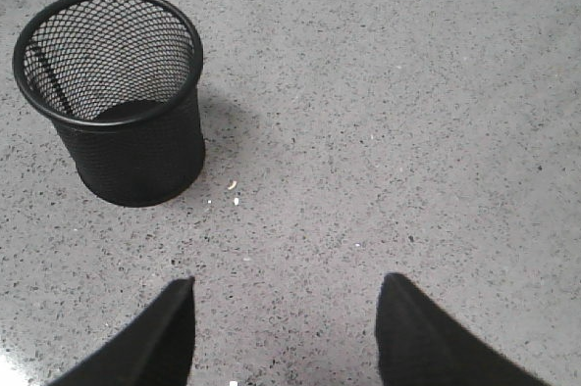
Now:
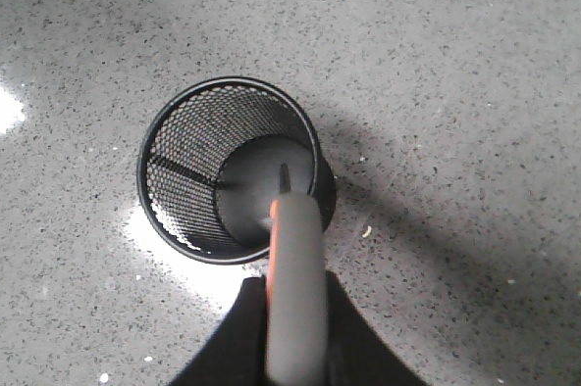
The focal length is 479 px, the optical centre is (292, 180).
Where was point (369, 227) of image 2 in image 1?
[234, 182]
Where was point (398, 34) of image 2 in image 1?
[266, 41]
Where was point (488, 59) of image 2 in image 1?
[334, 66]
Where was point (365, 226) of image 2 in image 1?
[231, 181]
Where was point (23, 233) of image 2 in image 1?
out of view
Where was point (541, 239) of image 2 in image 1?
[377, 196]
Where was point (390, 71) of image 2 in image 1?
[258, 65]
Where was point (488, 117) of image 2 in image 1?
[335, 105]
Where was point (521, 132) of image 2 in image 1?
[360, 118]
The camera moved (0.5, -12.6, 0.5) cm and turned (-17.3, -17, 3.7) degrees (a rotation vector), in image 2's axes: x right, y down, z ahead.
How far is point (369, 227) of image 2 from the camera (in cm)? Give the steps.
In image 1: (234, 182)
Lens distortion: small
With the camera's turn undone = (234, 182) rotated by (17.3, 17, -3.7) degrees = (374, 31)
Shift in y = 31 - 227 = -196 px
Pixels from centre = 31 - 180 = -149 px
Depth = (focal length · move down - pixels from centre · move ahead) / shift = (479 · (-12.6) - (-149) · 0.5) / (-196) = (-6035.4 - (-74.5)) / (-196) = -5960.9 / (-196) = 30.4 cm
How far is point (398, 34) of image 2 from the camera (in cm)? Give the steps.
In image 1: (266, 41)
Lens distortion: small
With the camera's turn undone = (266, 41) rotated by (17.3, 17, -3.7) degrees = (403, -147)
Shift in y = -147 - 34 = -181 px
Pixels from centre = -147 - 180 = -327 px
Depth = (focal length · move down - pixels from centre · move ahead) / shift = (479 · (-12.6) - (-327) · 0.5) / (-181) = (-6035.4 - (-163.5)) / (-181) = -5871.9 / (-181) = 32.4 cm
